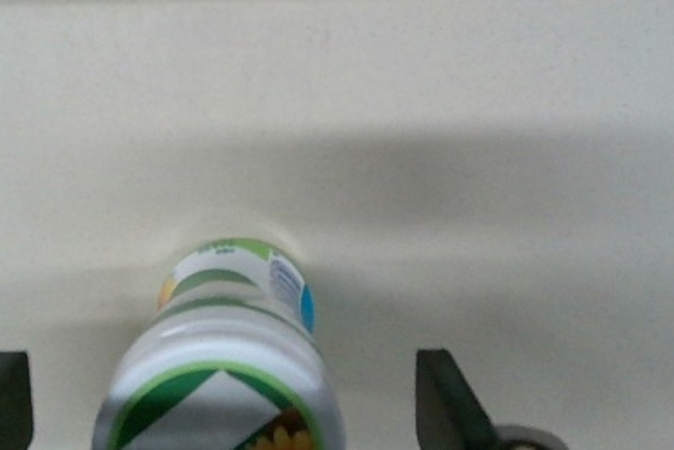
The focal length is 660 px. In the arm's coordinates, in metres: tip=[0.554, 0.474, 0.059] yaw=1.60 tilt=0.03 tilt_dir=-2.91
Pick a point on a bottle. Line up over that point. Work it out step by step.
Bottle: pixel (219, 426)
Going straight down, the gripper lands at: (226, 355)
Error right in the picture ≈ 0.000 m
Error up in the picture ≈ -0.008 m
Picture right, in the arm's axes = (cos(yaw), sin(yaw)) = (cos(1.60), sin(1.60)) = (-0.029, 1.000)
Picture up, in the arm's axes = (-sin(yaw), cos(yaw)) = (-1.000, -0.029)
Move = error right × picture right + error up × picture up = 0.000 × (-0.029, 1.000) + (-0.008) × (-1.000, -0.029) = (0.008, 0.000) m
Target = tip + move = (0.554, 0.474) + (0.008, 0.000) = (0.562, 0.474) m
Length of the move = √(0.008² + 0.000²) = 0.008 m
Lined up before the move (within 0.02 m)? 0.008 < 0.02, so yes
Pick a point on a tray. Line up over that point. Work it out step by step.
Tray: pixel (524, 166)
Going straight down, the gripper lands at: (226, 355)
Error right in the picture ≈ 0.094 m
Error up in the picture ≈ 0.032 m
Picture right, in the arm's axes = (cos(yaw), sin(yaw)) = (cos(1.60), sin(1.60)) = (-0.029, 1.000)
Picture up, in the arm's axes = (-sin(yaw), cos(yaw)) = (-1.000, -0.029)
Move = error right × picture right + error up × picture up = 0.094 × (-0.029, 1.000) + 0.032 × (-1.000, -0.029) = (-0.035, 0.093) m
Target = tip + move = (0.554, 0.474) + (-0.035, 0.093) = (0.519, 0.567) m
Length of the move = √((-0.035)² + 0.093²) = 0.099 m
Lined up before the move (within 0.02 m)? 0.099 ≥ 0.02, so no
